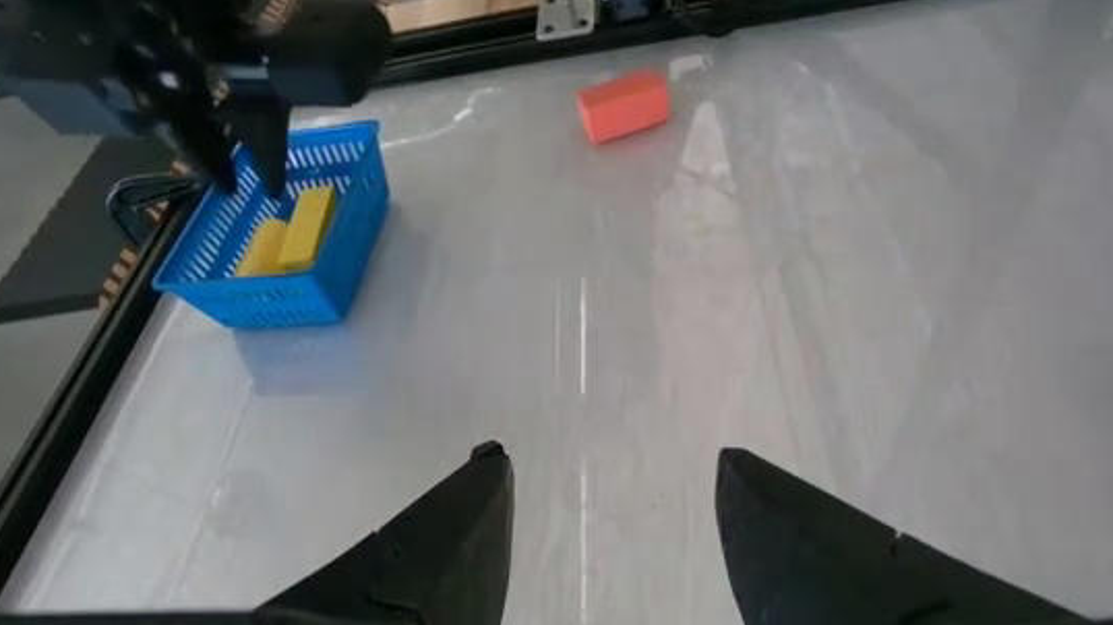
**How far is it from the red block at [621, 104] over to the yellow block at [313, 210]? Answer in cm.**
22.9cm

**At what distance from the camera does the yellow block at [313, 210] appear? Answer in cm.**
46.0cm

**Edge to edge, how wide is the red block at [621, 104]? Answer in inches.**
1.5in

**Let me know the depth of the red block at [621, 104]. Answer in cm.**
47.9cm

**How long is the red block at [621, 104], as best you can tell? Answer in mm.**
64mm

